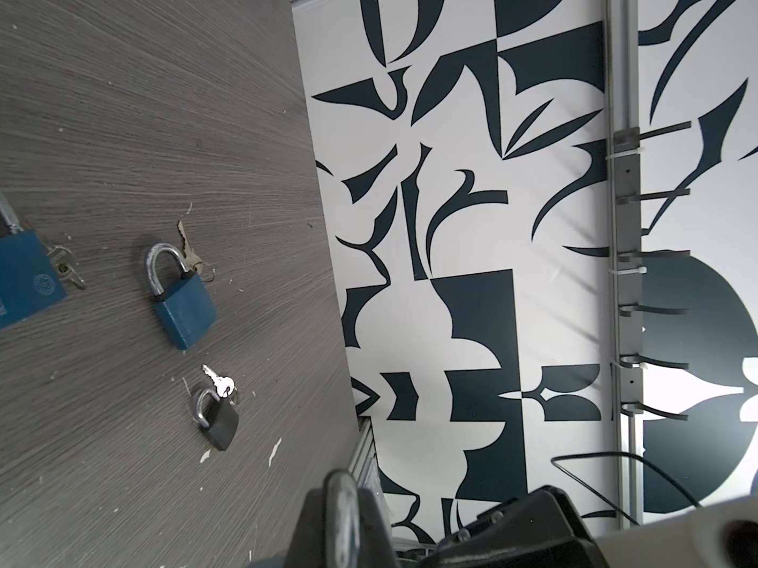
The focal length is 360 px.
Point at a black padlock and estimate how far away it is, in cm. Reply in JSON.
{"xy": [218, 420], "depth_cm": 29.2}
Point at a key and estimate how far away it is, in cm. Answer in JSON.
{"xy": [225, 384], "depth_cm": 31.6}
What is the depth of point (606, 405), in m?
0.603
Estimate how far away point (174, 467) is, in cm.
25.9
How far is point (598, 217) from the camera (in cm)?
54.8
